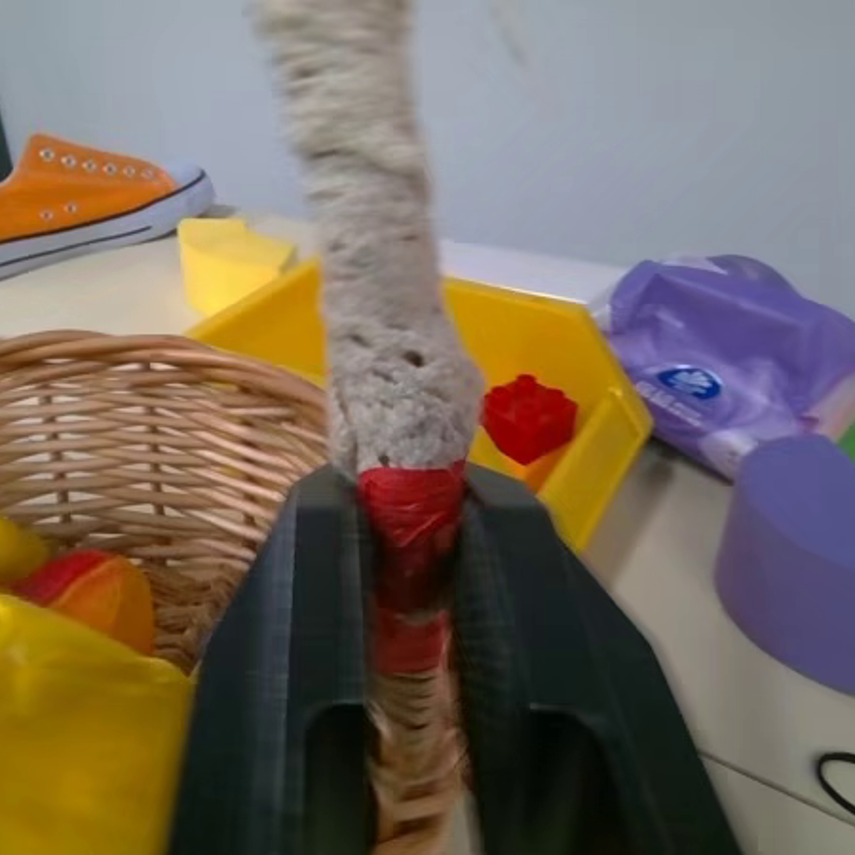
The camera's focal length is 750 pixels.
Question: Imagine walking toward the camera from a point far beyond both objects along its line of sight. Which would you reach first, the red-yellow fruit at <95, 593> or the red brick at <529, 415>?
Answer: the red brick

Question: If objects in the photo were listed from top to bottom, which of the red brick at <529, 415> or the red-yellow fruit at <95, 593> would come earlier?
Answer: the red brick

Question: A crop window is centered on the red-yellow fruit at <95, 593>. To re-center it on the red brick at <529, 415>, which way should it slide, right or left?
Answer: right

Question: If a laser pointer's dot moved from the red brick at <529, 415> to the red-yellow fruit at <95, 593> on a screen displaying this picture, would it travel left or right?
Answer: left

